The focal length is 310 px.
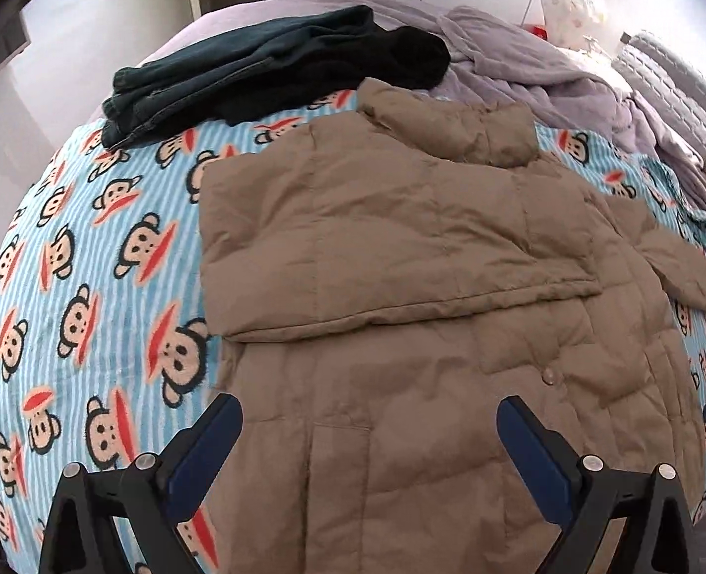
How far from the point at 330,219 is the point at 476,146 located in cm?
19.9

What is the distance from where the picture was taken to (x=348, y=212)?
229mm

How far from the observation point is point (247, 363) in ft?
0.60

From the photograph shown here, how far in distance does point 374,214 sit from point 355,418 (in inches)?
5.79

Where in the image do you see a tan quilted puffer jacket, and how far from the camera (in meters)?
(415, 278), 0.208 meters

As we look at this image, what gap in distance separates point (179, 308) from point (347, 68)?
0.41 m

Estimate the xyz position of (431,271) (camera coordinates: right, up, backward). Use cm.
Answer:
(5.4, 1.1, -20.9)

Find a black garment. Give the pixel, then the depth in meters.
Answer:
[395, 59], 0.392 meters

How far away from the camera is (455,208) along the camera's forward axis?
9.22 inches

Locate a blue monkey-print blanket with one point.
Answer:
(78,268)

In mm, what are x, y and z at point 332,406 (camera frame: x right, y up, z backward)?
(-12, -71, -172)

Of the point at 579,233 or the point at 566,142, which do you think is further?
the point at 566,142

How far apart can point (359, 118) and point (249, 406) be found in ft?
0.93

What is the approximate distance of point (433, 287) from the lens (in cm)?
20.6

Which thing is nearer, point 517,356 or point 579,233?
point 517,356

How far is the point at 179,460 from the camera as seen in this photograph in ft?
0.21

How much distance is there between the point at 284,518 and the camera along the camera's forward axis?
13.4 cm

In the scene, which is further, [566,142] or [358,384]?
[566,142]

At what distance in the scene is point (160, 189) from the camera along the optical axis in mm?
298

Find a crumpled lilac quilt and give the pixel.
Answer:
(563,74)

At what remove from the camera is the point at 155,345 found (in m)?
0.22
